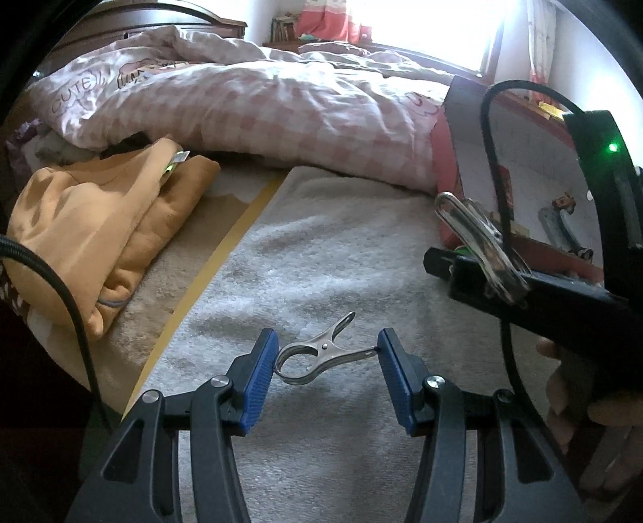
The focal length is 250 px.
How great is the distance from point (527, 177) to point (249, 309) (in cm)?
37.0

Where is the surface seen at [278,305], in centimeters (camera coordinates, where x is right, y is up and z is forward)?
(-3.0, -2.2, 15.0)

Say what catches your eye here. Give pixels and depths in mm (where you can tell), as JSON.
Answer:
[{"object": "pink checked duvet", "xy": [261, 109], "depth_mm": 229}, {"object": "metal clip", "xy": [321, 354], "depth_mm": 110}, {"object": "orange folded cloth", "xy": [88, 225]}, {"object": "white fleece blanket", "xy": [321, 258], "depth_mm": 183}]

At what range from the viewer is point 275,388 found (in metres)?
0.12

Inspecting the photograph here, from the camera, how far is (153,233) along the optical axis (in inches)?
6.65

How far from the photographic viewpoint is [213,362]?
0.12 m

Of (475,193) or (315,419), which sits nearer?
(315,419)

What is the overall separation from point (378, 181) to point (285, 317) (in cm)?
18.6

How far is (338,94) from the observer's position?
0.26 m

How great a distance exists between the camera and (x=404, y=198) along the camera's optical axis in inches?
9.73

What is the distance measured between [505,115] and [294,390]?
340mm

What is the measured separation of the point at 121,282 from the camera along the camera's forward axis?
0.461 ft

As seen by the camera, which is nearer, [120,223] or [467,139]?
[120,223]

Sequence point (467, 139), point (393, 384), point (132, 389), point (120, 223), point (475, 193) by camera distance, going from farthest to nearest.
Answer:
point (467, 139)
point (475, 193)
point (120, 223)
point (132, 389)
point (393, 384)

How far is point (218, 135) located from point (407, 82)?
1.074 feet

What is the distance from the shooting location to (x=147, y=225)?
0.539ft

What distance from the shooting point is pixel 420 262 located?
18.7 cm

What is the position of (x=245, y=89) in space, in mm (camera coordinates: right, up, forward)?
(-100, 220, 231)
